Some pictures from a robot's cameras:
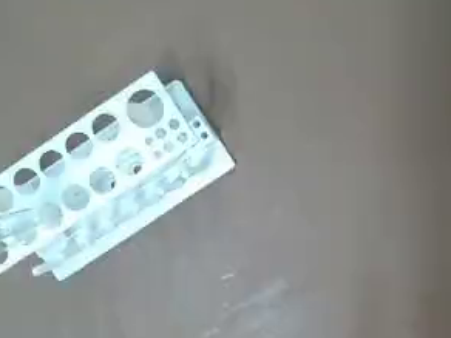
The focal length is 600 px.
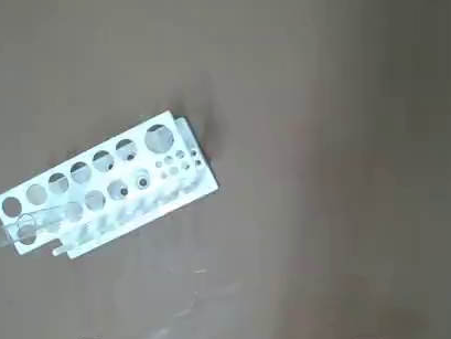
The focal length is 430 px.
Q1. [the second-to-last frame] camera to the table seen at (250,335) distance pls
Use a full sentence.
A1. The photo places the table seen at (250,335) at a depth of 61.2 centimetres.

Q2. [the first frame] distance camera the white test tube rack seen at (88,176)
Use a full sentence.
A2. The photo places the white test tube rack seen at (88,176) at a depth of 52.5 centimetres.

